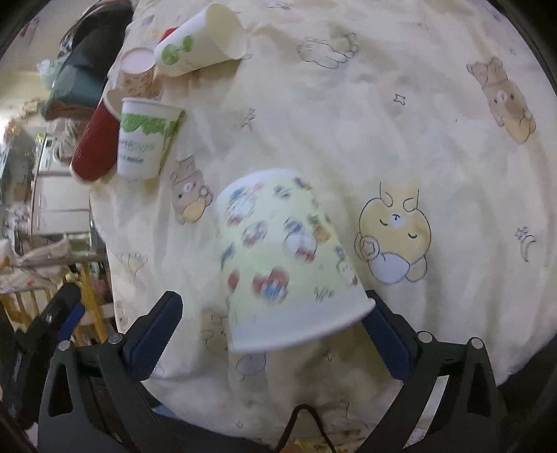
the yellow cartoon-print paper cup at (284, 258) distance from the spot at pixel (320, 202) ... 61 millimetres
more distant: the yellow cartoon-print paper cup at (284, 258) or the bedspread at (383, 122) ... the bedspread
more remote of the spot at pixel (320, 202) and the spot at pixel (188, 316) ... the spot at pixel (188, 316)
line length the spot at pixel (188, 316) to the bedspread at (383, 122) ... 208 millimetres
closer one (the spot at pixel (414, 203), the spot at pixel (334, 110)) ... the spot at pixel (414, 203)
